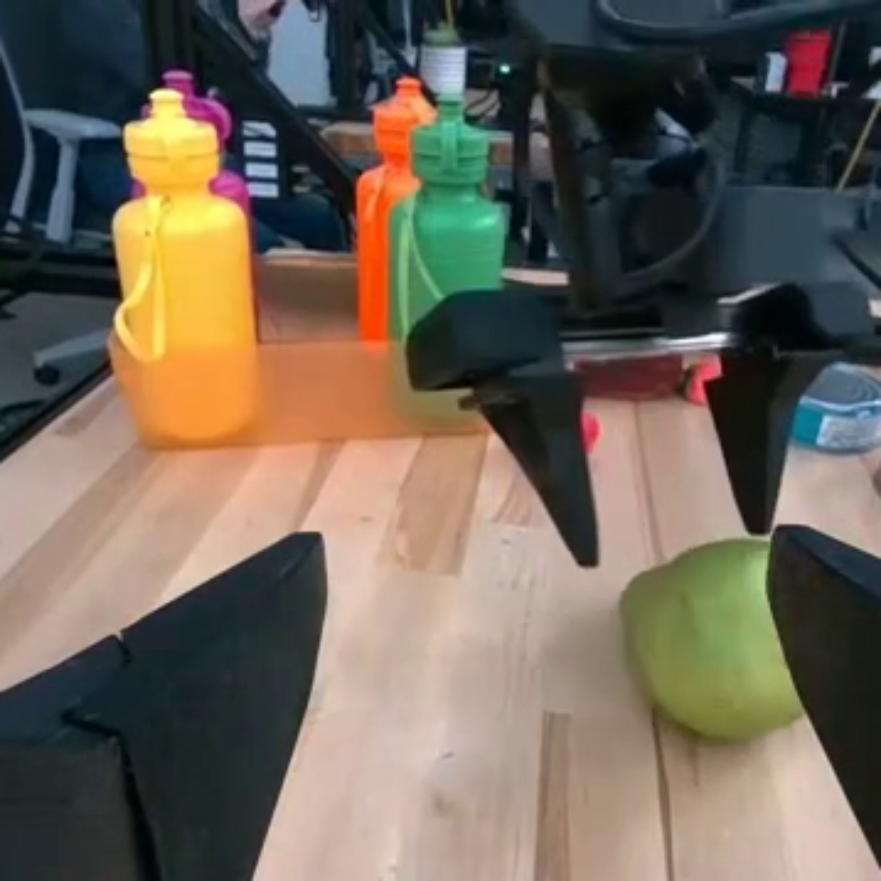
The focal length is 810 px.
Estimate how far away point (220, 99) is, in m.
0.623
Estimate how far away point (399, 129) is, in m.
0.507
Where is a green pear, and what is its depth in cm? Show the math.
Pixel: (705, 653)
Opposite edges: (688, 553), (726, 738)
Size in the image = sqrt((726 - 688)**2 + (738 - 553)**2) = 189 px
Physical size ~ 6.9 cm
Depth = focal length * physical size / size in the image = 810 * 6.9 / 189 = 29.6 cm
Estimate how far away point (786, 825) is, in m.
0.279
